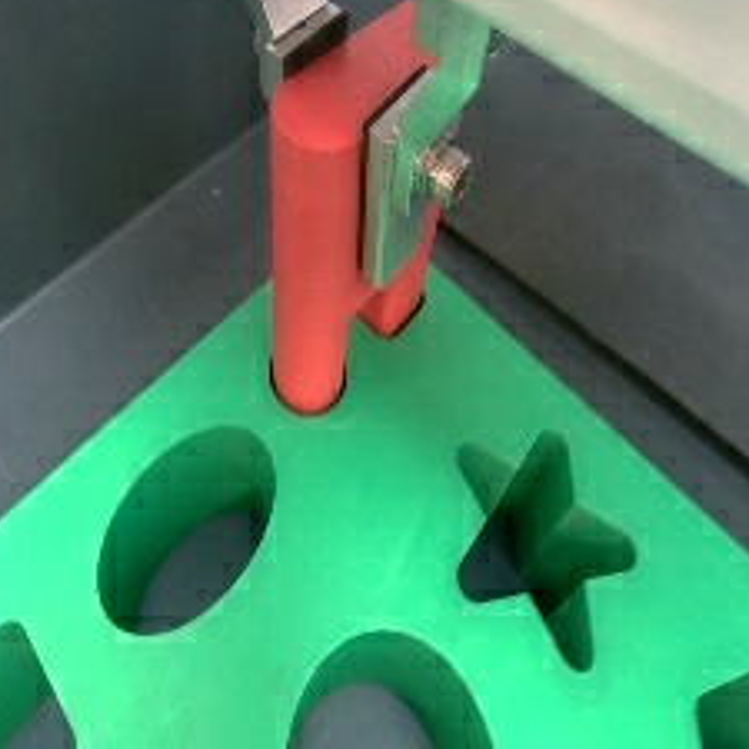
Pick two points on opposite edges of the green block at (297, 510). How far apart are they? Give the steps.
Real span: about 20.6 cm
Opposite edges: (11, 510), (697, 510)
Span in pixels = 697 - 11 = 686 px
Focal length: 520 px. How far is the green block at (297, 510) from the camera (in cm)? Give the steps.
Depth = focal length * real span / span in pixels = 520 * 20.6 / 686 = 15.6 cm
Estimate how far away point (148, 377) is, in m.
0.227
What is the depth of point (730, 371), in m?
0.230
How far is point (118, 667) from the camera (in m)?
0.129
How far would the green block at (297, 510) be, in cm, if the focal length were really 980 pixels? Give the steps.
Depth = focal length * real span / span in pixels = 980 * 20.6 / 686 = 29.4 cm
